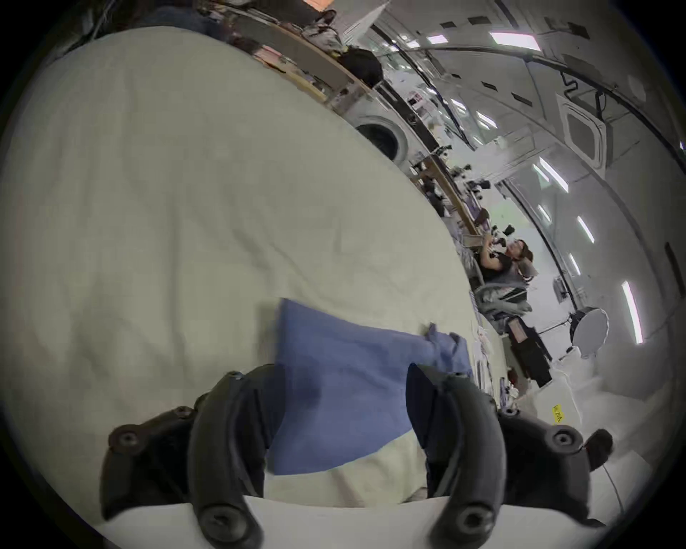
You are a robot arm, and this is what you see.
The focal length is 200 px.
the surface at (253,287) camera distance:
15.6 cm
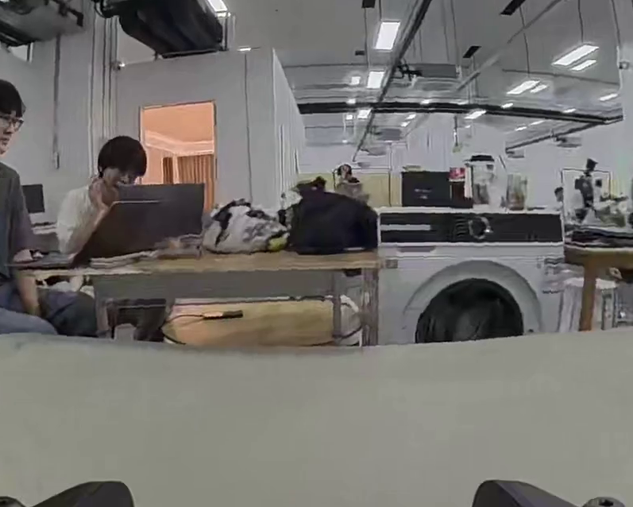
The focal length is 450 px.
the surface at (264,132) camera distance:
605.7 cm
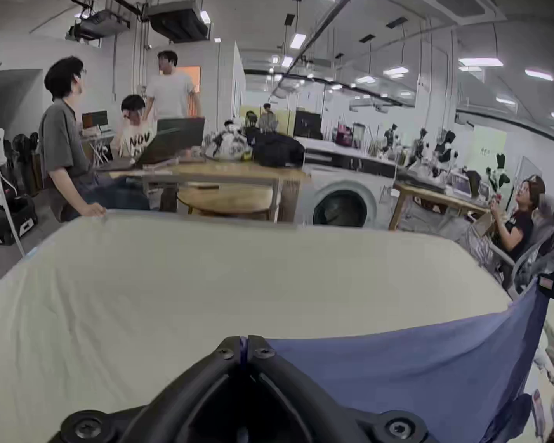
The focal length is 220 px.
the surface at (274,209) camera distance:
125.6 cm
